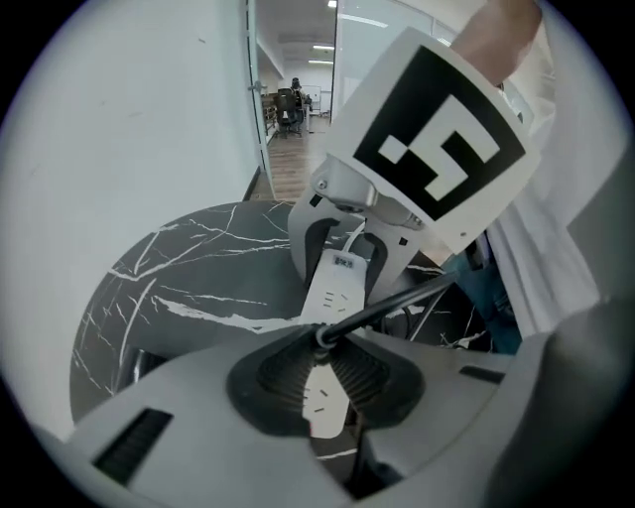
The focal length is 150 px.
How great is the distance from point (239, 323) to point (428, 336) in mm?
218

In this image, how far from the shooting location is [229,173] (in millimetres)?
940

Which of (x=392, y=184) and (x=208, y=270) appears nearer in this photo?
(x=392, y=184)

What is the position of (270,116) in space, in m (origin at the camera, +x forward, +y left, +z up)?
(2.465, 1.007, 2.934)

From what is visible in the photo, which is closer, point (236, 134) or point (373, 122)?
point (373, 122)

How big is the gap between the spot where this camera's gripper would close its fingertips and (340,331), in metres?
0.017

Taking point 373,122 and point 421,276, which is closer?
point 373,122

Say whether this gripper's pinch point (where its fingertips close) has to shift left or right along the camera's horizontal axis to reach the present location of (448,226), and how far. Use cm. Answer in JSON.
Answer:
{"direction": "right", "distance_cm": 4.7}

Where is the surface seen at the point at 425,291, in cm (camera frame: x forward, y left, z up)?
(8.0, -6.7, -2.4)

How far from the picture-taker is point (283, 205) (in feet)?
0.858

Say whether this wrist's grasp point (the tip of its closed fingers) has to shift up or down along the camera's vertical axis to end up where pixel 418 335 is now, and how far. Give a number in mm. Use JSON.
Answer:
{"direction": "down", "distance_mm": 43}

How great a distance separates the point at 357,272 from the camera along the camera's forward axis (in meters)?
0.155

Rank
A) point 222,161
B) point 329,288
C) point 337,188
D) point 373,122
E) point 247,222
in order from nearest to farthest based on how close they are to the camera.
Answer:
1. point 373,122
2. point 337,188
3. point 329,288
4. point 247,222
5. point 222,161

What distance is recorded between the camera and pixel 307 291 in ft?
0.559

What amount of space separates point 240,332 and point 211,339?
0.035m

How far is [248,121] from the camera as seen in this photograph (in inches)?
44.57

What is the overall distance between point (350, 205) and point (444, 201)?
0.041 meters

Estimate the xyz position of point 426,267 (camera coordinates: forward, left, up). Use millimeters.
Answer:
(198, -166, -22)

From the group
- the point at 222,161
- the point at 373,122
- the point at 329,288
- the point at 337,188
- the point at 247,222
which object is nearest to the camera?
the point at 373,122

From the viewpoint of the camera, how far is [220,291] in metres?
0.163

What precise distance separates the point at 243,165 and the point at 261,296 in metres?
1.465

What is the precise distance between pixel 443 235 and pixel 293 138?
3537mm

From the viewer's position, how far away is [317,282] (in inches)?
5.71

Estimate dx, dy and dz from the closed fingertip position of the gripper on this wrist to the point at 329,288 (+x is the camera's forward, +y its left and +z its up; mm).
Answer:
(32, -4, 19)

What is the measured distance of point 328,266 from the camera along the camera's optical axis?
0.514 feet

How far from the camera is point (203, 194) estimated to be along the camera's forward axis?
66.9cm
